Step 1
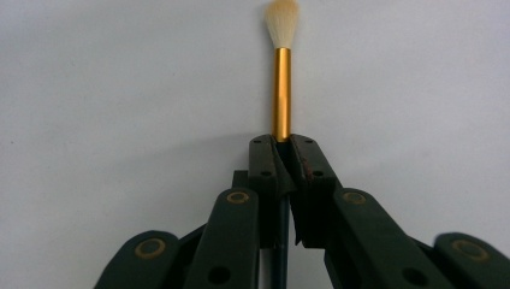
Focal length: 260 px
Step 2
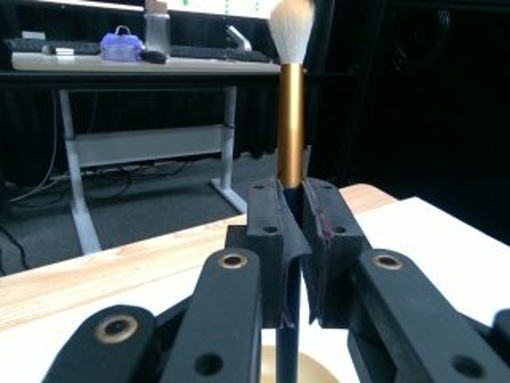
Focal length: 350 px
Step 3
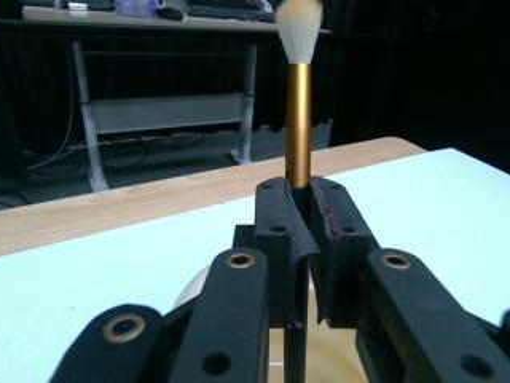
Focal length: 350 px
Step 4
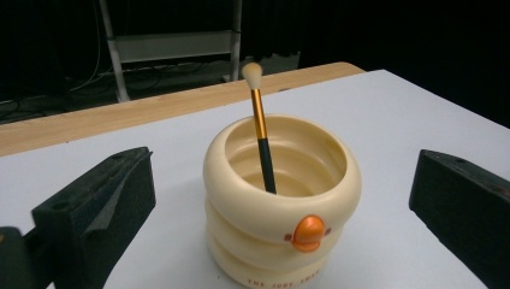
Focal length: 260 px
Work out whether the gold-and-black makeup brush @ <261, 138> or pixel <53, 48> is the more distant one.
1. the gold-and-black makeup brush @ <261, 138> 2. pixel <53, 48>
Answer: 2. pixel <53, 48>
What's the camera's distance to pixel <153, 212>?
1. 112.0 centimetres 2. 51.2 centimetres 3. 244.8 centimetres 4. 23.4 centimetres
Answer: 4. 23.4 centimetres
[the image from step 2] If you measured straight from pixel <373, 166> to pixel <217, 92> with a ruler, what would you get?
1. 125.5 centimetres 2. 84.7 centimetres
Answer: 2. 84.7 centimetres
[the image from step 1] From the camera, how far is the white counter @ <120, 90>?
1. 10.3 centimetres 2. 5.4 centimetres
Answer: 1. 10.3 centimetres
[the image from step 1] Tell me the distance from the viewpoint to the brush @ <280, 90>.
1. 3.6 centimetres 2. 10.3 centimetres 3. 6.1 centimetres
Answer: 2. 10.3 centimetres
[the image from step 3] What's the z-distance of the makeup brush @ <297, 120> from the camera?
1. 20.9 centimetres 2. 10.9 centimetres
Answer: 2. 10.9 centimetres
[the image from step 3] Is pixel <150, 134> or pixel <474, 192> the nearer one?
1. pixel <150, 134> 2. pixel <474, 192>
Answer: 2. pixel <474, 192>
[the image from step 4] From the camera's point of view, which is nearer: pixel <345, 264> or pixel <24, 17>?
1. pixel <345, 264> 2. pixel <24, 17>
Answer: 1. pixel <345, 264>
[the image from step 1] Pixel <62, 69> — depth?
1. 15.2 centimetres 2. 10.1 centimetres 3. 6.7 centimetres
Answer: 2. 10.1 centimetres
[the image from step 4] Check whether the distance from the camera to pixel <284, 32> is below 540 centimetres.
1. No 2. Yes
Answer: 2. Yes
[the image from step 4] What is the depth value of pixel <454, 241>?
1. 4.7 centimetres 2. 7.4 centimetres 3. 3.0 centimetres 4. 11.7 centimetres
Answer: 2. 7.4 centimetres
